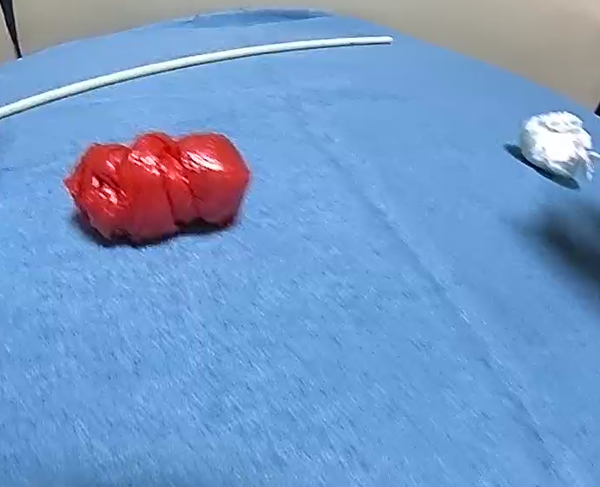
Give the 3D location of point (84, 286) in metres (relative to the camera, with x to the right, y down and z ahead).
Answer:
(-0.091, 0.015, 0.212)

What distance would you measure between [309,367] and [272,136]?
0.194 m

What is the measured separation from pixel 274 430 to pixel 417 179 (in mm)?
204

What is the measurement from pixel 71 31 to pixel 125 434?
0.571 meters

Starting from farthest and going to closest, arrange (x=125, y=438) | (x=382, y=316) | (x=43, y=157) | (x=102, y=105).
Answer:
1. (x=102, y=105)
2. (x=43, y=157)
3. (x=382, y=316)
4. (x=125, y=438)

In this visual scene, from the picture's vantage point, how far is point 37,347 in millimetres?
183

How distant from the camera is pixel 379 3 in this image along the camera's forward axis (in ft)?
2.119

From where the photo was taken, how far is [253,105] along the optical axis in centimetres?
38.5

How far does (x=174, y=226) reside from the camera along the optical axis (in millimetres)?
235

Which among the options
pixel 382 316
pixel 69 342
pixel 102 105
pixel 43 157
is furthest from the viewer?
pixel 102 105

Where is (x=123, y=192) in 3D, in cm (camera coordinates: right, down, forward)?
(-7.3, -2.4, 21.6)

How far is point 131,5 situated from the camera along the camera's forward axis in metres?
0.572

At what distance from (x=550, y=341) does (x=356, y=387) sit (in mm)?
103

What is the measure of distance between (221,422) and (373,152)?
22.6 cm

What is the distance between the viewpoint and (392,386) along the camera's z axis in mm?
188

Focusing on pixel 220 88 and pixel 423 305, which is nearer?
pixel 423 305

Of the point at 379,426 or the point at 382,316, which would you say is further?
the point at 382,316

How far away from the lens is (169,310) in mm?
206

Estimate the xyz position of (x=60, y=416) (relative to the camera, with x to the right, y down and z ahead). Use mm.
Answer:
(-82, 56, 159)

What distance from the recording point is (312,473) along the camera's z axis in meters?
0.155

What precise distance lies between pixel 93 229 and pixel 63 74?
0.841 ft

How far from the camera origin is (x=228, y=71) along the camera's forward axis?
0.447m

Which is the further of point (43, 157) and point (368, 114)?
point (368, 114)
